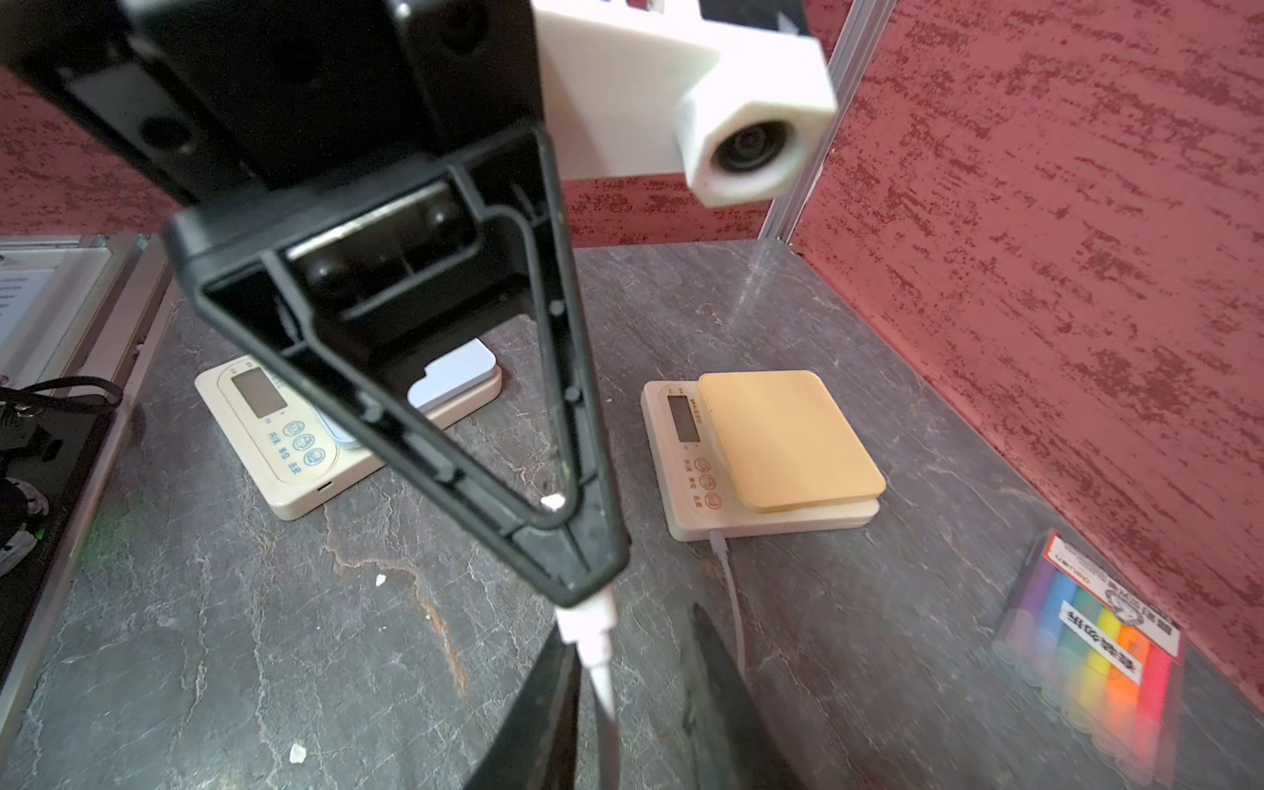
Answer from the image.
the beige-topped electronic scale at x=761, y=459 breadth	176 millimetres
depth of the beige-topped electronic scale at x=761, y=459	343 millimetres
